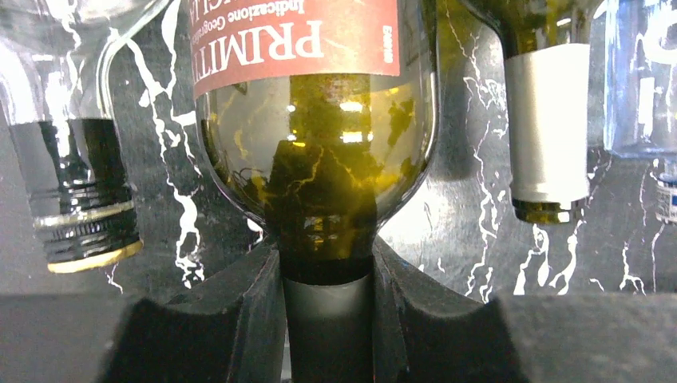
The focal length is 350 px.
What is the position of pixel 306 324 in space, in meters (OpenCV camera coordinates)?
(-0.008, 0.040, 0.107)

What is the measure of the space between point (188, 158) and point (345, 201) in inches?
4.28

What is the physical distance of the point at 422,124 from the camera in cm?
9.8

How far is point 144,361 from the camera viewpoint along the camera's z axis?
0.131 feet

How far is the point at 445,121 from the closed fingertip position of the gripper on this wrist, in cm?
9.4

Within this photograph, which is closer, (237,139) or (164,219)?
(237,139)

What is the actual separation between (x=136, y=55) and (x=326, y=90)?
12.5cm

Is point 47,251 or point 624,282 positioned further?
point 624,282

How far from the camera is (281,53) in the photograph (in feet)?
0.261

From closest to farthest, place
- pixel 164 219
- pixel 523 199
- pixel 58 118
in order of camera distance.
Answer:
pixel 58 118 → pixel 523 199 → pixel 164 219

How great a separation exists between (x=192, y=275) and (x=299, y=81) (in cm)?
13.9

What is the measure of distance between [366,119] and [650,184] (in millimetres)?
229

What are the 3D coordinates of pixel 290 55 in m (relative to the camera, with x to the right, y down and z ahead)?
(-0.010, -0.032, 0.080)

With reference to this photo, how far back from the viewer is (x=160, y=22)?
15.9 centimetres

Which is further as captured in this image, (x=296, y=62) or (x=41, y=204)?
(x=41, y=204)

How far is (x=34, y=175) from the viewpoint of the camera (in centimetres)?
10.5

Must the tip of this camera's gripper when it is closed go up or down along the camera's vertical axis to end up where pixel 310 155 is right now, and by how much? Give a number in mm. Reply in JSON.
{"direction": "up", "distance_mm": 28}

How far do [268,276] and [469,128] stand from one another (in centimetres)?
14.6

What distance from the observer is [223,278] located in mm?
91

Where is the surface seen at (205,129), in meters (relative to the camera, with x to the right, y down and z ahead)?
(-0.036, -0.019, 0.098)

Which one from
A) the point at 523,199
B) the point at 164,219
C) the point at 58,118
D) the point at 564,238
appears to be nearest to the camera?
the point at 58,118

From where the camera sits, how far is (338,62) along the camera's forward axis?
81 millimetres

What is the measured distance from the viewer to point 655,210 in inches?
8.55

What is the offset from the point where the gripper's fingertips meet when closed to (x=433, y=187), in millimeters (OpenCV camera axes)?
(59, -22, 44)

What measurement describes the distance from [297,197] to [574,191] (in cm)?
11.2

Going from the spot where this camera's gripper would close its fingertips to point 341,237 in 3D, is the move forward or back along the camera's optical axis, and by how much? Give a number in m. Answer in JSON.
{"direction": "back", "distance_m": 0.048}

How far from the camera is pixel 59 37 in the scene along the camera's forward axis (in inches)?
4.10
